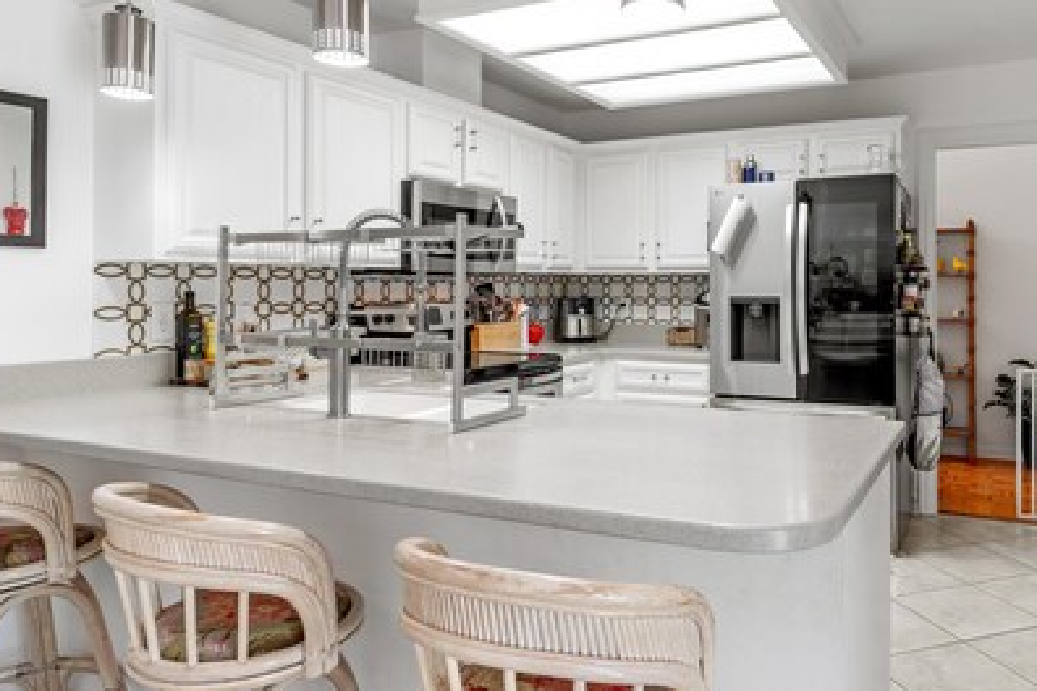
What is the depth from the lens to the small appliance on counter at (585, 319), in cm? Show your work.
Edges: (556, 321), (614, 321)
Real size across the view ≈ 35.9 cm
Size in the image = 614 - 556 = 58 px
Focal length ≈ 800 px
Depth = focal length × real size / size in the image = 800 × 35.9 / 58 = 495.2 cm
